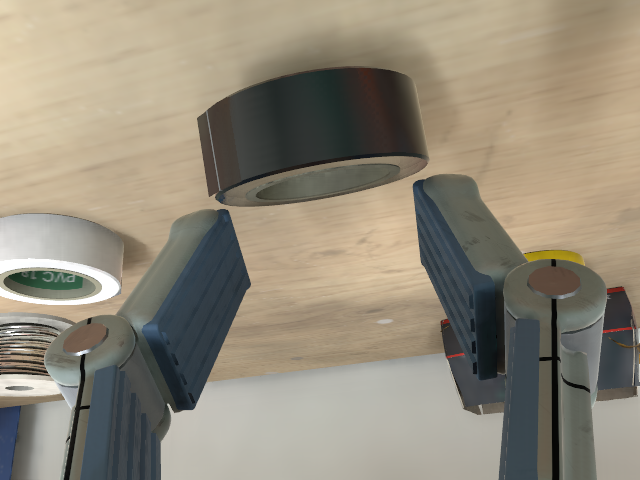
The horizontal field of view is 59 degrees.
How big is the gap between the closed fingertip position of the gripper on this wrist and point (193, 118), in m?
0.057

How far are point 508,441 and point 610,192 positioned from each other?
173 millimetres

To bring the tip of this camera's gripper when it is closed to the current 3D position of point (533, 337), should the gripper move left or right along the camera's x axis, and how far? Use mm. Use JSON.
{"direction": "right", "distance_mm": 29}

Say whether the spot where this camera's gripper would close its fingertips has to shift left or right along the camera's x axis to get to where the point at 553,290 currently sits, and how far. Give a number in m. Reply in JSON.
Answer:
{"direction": "right", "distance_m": 0.034}

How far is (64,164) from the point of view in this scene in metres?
0.169

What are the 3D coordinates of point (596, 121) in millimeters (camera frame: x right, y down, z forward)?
(82, -35, 167)

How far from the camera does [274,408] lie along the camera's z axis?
50.2cm

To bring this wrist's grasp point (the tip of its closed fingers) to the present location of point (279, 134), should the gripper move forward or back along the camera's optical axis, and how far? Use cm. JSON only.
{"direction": "back", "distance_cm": 2.1}

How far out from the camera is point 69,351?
94 millimetres

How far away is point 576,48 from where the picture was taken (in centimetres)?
13.8

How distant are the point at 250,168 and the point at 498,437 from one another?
1.330 ft

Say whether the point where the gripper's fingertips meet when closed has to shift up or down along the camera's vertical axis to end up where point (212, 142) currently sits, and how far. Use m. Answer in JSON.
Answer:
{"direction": "up", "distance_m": 0.024}

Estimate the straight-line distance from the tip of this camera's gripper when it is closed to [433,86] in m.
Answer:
0.056

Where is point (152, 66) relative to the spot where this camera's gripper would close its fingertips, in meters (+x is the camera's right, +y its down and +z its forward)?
(-0.041, -0.045, 0.007)

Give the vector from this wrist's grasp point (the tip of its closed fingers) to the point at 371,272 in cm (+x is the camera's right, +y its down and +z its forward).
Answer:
(2.3, 1.2, 14.5)

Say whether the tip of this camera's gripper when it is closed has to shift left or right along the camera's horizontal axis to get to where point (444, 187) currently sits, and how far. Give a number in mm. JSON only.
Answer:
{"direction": "right", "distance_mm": 25}

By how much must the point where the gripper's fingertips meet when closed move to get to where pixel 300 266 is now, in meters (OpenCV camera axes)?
(-0.010, 0.008, 0.132)

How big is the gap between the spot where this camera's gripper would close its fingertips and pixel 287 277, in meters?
0.145

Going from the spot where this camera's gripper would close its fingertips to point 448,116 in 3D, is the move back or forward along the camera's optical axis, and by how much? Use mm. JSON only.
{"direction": "forward", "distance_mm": 33}
